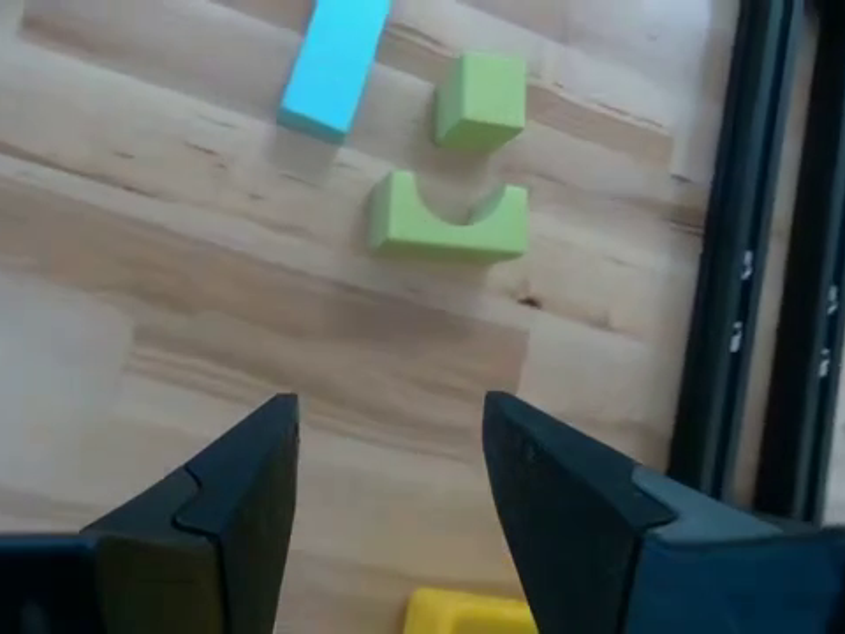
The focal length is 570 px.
> Which way, left or right in the image, would the teal bar be shoved if the green cube at (481, 97) were pushed straight into it?
Left.
> A vertical partition drawn in the image halfway between the green cube at (481, 97) and the teal bar splits the picture in two. Which part holds the teal bar: right or left?
Left.
